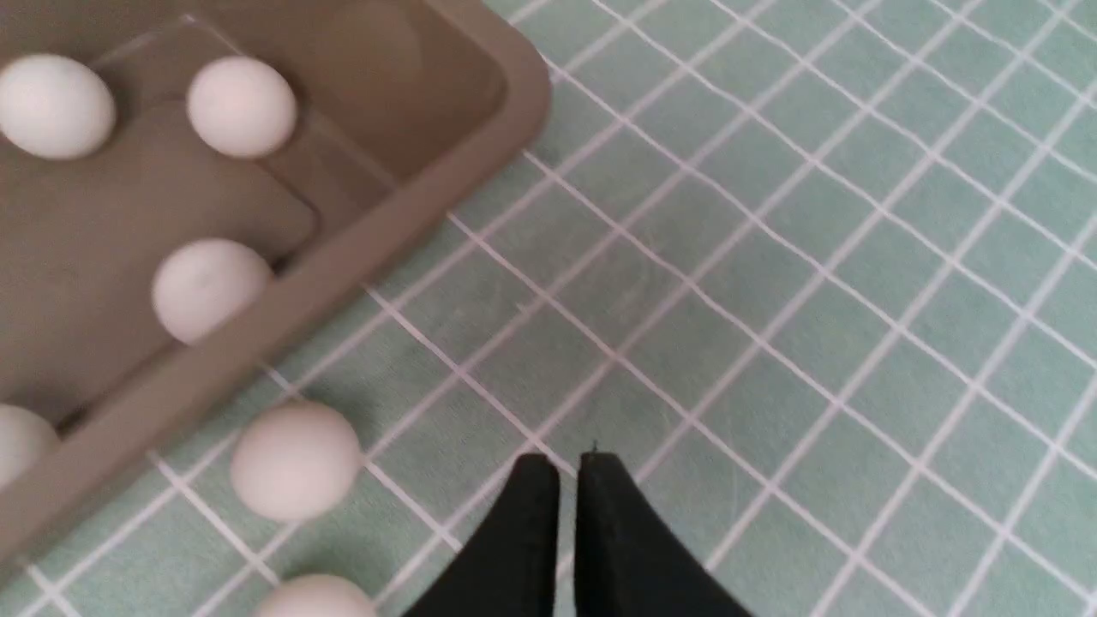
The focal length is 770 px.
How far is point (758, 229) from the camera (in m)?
0.340
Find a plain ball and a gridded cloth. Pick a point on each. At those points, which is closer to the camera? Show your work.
Plain ball: at (55, 95), depth ≈ 28.9 cm
Gridded cloth: at (759, 288), depth ≈ 32.7 cm
Comparison: 28.9 < 32.7
Closer to the camera: plain ball
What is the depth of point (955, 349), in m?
0.327
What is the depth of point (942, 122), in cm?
38.2
